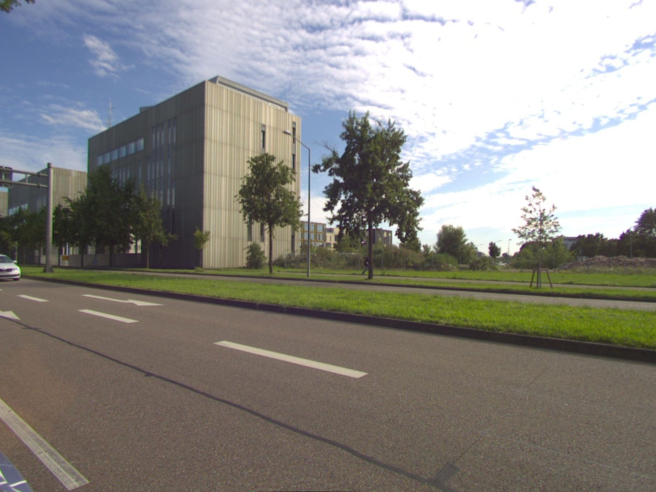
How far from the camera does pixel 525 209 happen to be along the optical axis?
20.7m

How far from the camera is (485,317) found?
7888mm

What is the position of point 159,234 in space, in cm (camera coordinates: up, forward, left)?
(137, 4763, 2001)

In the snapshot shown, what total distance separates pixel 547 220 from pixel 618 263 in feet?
157

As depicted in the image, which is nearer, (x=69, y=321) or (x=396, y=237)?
(x=69, y=321)

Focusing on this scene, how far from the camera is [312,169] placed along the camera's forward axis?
92.3 ft

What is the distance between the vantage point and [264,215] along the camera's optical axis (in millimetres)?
31358

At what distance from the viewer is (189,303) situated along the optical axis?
1237 cm

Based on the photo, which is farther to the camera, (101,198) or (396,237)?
(101,198)

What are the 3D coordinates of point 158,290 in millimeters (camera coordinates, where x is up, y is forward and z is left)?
(-1553, 14572, 6170)

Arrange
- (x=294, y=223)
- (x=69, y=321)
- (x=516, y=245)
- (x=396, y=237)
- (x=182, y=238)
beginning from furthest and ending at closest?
(x=182, y=238), (x=294, y=223), (x=396, y=237), (x=516, y=245), (x=69, y=321)

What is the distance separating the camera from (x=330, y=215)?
30.2 m

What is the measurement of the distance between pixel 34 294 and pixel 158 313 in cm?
857

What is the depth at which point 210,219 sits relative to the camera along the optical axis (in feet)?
169

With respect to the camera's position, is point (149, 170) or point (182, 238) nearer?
point (182, 238)

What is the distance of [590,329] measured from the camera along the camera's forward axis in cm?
654

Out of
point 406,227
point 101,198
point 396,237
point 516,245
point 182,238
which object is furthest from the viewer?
point 182,238

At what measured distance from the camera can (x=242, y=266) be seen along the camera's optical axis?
5541cm

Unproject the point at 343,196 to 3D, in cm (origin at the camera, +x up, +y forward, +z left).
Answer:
(354, 3004, -109)

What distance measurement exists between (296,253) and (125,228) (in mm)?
24698

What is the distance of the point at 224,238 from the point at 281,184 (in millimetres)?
23408

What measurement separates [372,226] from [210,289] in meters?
14.8

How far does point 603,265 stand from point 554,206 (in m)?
47.2
